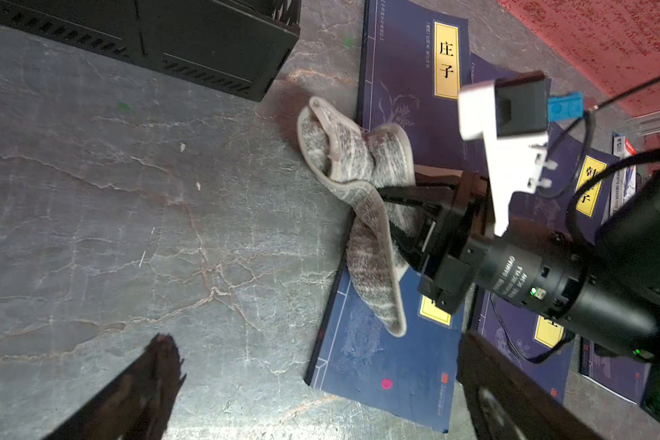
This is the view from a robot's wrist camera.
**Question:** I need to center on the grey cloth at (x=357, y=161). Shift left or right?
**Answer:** Right.

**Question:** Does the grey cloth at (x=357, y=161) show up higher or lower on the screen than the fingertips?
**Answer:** Higher.

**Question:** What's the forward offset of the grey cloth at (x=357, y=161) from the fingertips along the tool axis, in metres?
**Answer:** About 0.15 m.

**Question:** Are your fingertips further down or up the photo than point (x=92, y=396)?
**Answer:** Up.

